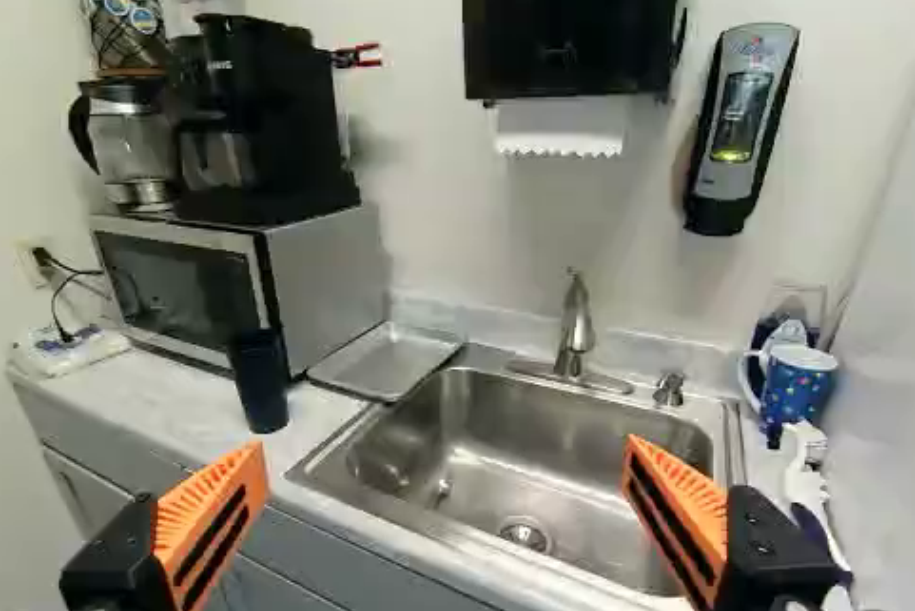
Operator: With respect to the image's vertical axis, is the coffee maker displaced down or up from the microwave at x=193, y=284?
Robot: up
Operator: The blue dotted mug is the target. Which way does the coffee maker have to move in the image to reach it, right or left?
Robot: right
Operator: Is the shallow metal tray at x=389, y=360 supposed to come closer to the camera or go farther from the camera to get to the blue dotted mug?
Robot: closer
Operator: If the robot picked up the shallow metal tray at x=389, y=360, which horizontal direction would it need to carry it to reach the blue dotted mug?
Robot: right
